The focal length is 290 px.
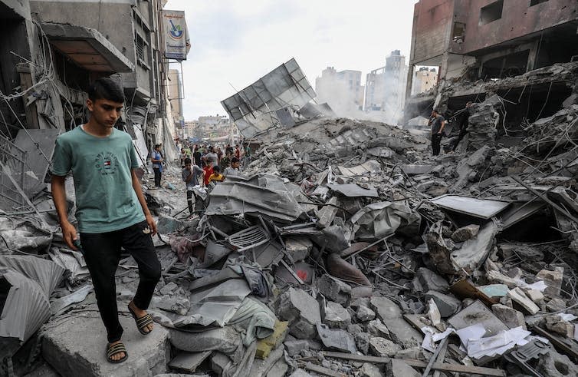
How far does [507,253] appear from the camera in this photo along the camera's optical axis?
4078mm

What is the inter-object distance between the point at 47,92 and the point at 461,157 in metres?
10.3

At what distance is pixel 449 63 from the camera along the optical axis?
19500mm

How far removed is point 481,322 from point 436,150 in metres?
8.13

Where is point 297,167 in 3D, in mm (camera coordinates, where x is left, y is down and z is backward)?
(-277, -675, -9039)

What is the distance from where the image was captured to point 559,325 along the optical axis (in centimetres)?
271

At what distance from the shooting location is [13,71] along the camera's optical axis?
556 centimetres

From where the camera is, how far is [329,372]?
248 cm

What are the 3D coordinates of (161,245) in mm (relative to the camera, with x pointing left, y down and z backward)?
(1807, 803, -4070)

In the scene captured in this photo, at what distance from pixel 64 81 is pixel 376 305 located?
900 centimetres

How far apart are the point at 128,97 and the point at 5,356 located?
12.5m

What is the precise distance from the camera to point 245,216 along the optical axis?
13.3 ft

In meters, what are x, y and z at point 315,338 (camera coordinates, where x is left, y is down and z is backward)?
(-0.26, 1.47, -2.82)

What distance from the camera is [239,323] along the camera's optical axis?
246 centimetres

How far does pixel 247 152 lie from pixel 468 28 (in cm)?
1583

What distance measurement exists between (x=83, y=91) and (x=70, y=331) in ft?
29.4

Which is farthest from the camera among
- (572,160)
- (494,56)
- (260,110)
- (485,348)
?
(260,110)

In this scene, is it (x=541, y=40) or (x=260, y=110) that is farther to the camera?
(x=260, y=110)

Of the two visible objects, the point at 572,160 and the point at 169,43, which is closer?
the point at 572,160

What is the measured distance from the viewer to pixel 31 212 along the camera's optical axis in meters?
3.66

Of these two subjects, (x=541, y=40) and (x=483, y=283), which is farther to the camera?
(x=541, y=40)

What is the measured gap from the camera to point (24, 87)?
18.3 ft

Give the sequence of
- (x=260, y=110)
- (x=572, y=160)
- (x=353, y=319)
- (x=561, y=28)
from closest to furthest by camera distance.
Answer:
(x=353, y=319)
(x=572, y=160)
(x=561, y=28)
(x=260, y=110)
